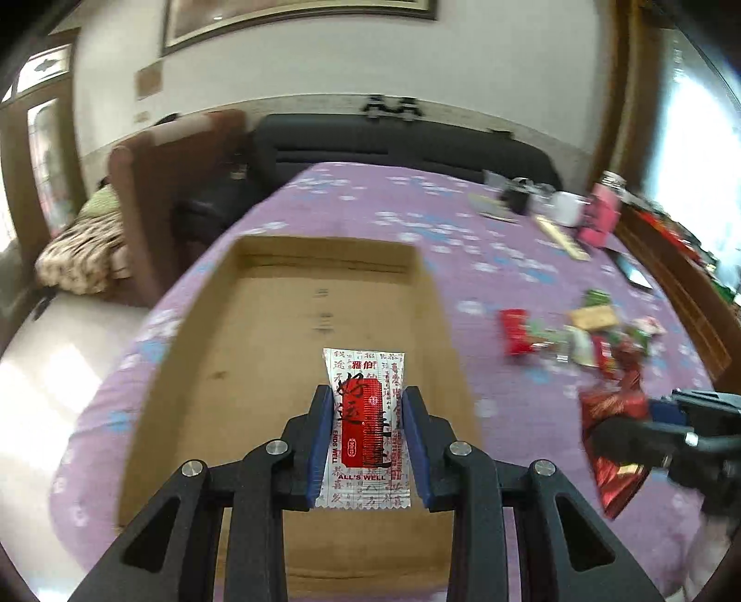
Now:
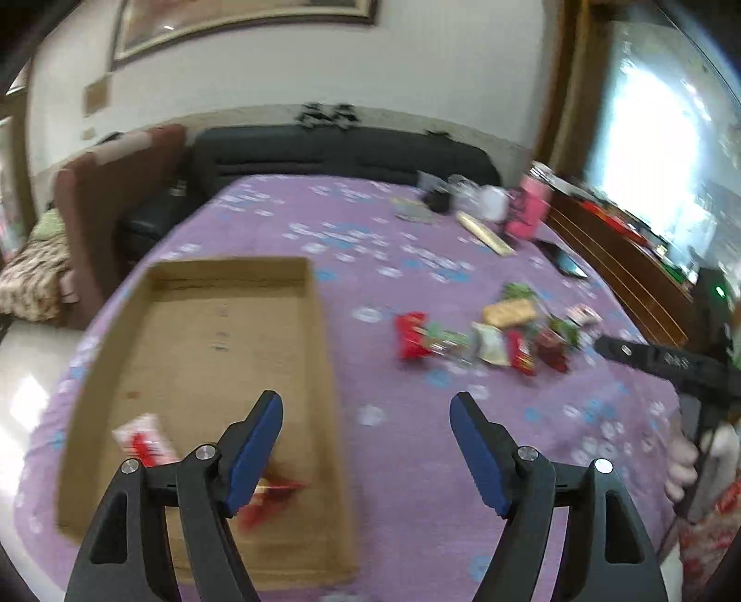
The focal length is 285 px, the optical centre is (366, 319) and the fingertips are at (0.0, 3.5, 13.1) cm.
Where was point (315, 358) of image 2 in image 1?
[428, 347]
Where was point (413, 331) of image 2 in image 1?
[517, 327]
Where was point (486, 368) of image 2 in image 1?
[578, 369]
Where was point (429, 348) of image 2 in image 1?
[531, 345]
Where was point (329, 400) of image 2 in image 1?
[453, 390]
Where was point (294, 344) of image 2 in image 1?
[401, 331]
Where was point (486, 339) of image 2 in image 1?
[578, 341]
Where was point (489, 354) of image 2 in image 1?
[580, 356]
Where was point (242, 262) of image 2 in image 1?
[340, 242]
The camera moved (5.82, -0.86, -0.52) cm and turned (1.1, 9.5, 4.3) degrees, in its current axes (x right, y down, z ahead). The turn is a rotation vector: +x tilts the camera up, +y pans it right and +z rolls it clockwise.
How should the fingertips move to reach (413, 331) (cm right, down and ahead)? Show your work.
Match in image 1: (517, 327)
Lens distortion: too large to triangulate
Depth ~ 27.2 cm
Right of the camera = (x - centre x) * depth / focal length = (413 - 366) * 27.2 / 285 = 4.5 cm
Down from the camera = (y - centre y) * depth / focal length = (331 - 319) * 27.2 / 285 = 1.1 cm
Offset = (right, down, depth) - fingertips = (4.5, 1.1, 27.2) - (0.0, 3.5, 13.1) = (4.5, -2.4, 14.1) cm
Would closing now pinch that exact spot? no
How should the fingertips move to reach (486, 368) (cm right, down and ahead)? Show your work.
Match in image 1: (578, 369)
Lens distortion: too large to triangulate
Depth ~ 27.0 cm
Right of the camera ~ 12.3 cm
Down from the camera ~ 5.0 cm
Offset = (right, down, depth) - fingertips = (12.3, 5.0, 27.0) - (0.0, 3.5, 13.1) = (12.3, 1.5, 13.9) cm
Would closing now pinch that exact spot? no
